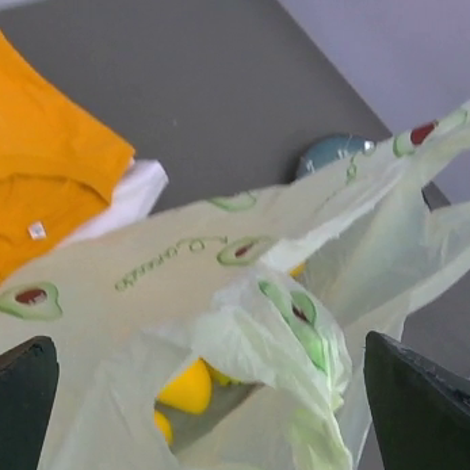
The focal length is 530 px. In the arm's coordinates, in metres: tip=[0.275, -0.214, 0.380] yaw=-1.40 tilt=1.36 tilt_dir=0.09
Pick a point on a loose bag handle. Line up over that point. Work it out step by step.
Loose bag handle: at (286, 347)
Going straight down, the gripper lands at: (103, 448)
Gap right in the picture: about 0.078 m
Gap up in the picture: about 0.044 m
Picture right, in the arm's axes = (cos(yaw), sin(yaw)) = (cos(-1.40), sin(-1.40)) = (0.170, -0.985)
Picture up, in the arm's axes = (-sin(yaw), cos(yaw)) = (0.985, 0.170)
Move = gap right * picture right + gap up * picture up = 0.078 * (0.170, -0.985) + 0.044 * (0.985, 0.170) = (0.057, -0.069) m
New position = tip + move = (0.275, -0.214) + (0.057, -0.069) = (0.332, -0.283) m
Length of the move = sqrt(0.057^2 + (-0.069)^2) = 0.089 m
Lined up before moving (within 0.02 m)? 0.089 >= 0.02, so no
